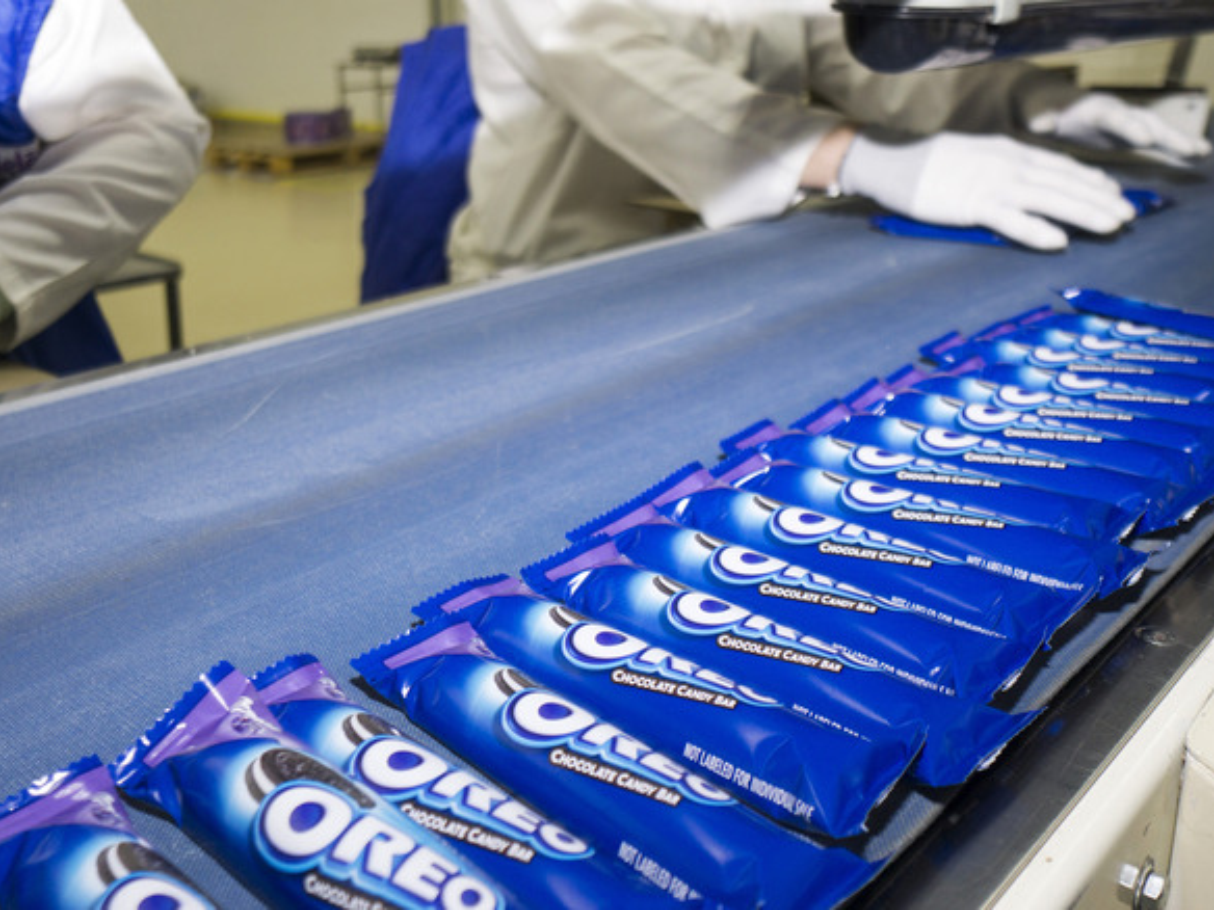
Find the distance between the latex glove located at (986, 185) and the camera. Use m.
0.852 meters
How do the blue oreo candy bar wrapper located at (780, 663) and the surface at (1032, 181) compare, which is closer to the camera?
The blue oreo candy bar wrapper located at (780, 663)
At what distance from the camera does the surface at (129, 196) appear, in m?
0.804 meters
